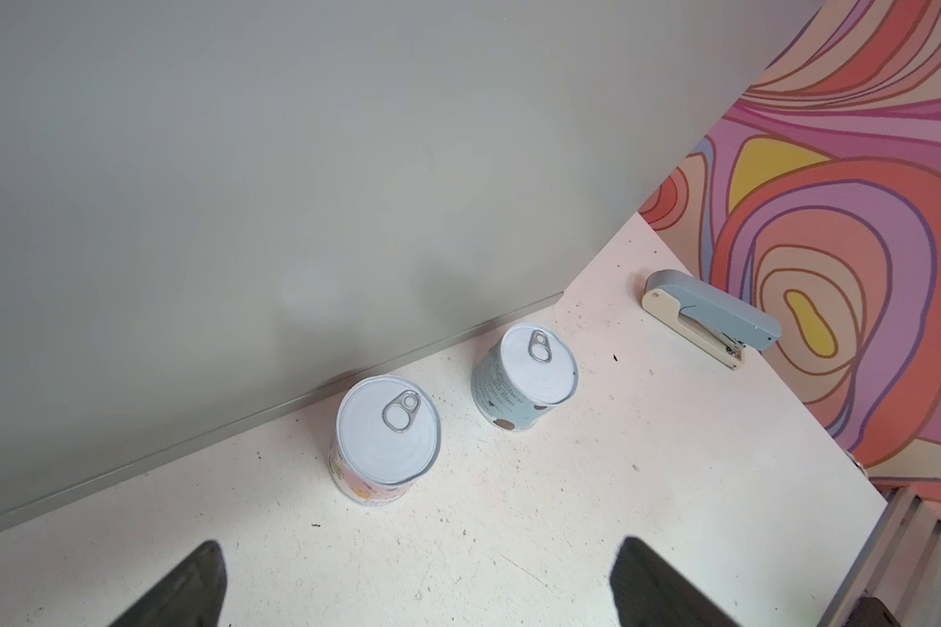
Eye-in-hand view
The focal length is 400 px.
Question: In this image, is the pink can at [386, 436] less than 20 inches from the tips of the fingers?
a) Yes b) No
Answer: a) Yes

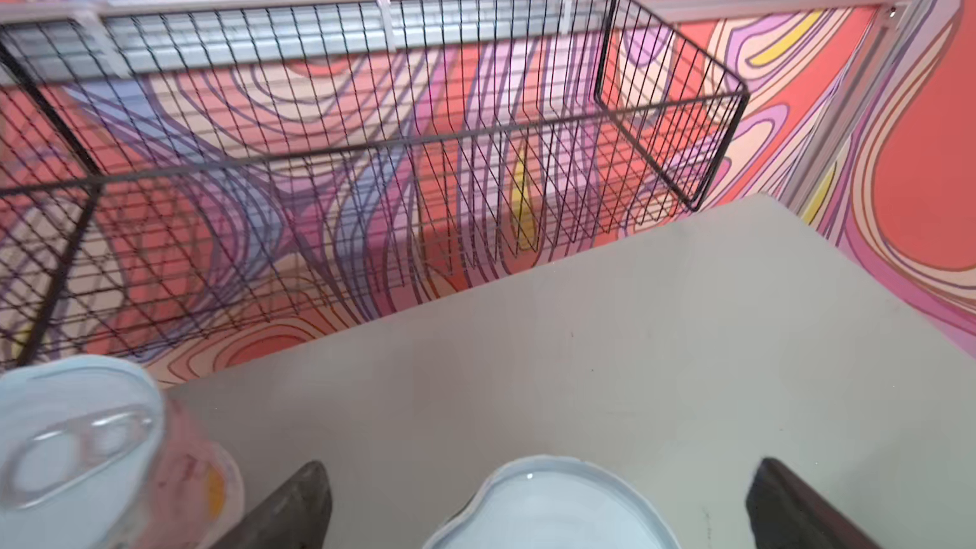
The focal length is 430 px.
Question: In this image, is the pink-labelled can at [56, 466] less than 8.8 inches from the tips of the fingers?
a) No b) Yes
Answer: b) Yes

